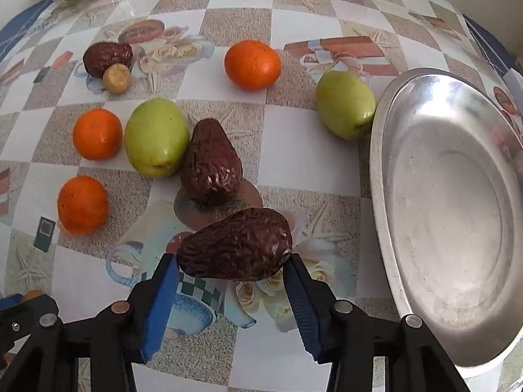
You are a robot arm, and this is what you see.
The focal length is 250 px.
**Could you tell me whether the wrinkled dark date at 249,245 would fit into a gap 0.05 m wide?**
yes

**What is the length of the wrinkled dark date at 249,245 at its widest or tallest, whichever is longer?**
0.052 m

